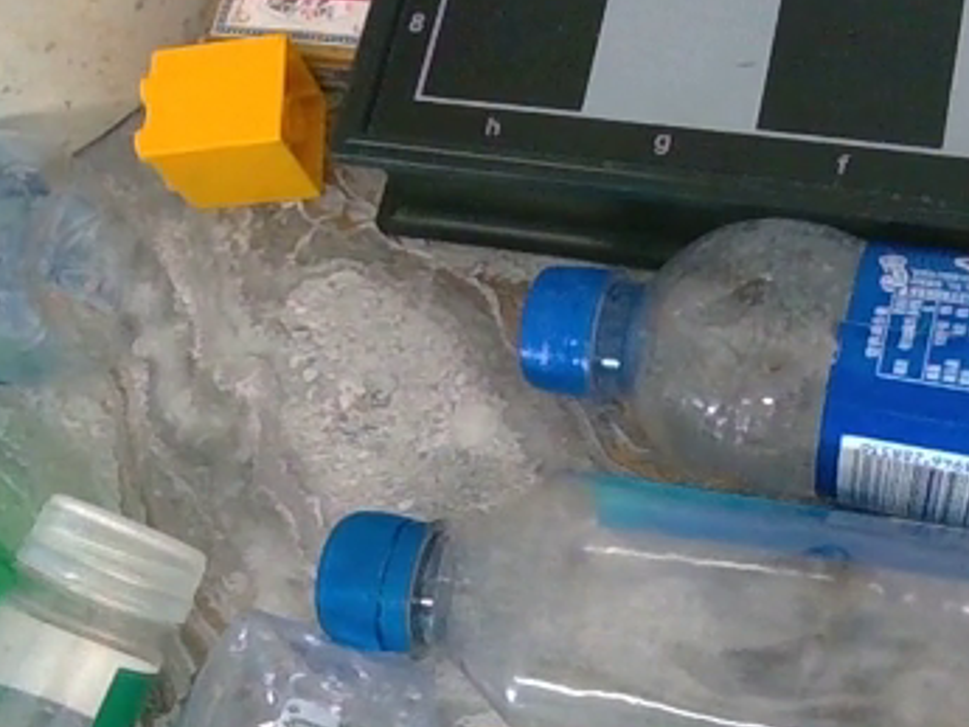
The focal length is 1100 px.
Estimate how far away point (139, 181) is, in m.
0.319
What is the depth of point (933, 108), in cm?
23.6
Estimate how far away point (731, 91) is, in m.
0.246
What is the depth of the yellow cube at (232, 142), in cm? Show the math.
Physical size ≈ 4.3 cm
Edge pixels: (224, 41), (237, 206)
Size in the image = sqrt((237 - 224)^2 + (206 - 41)^2) = 166 px
Depth = focal length * physical size / size in the image = 1100 * 4.3 / 166 = 28.5 cm
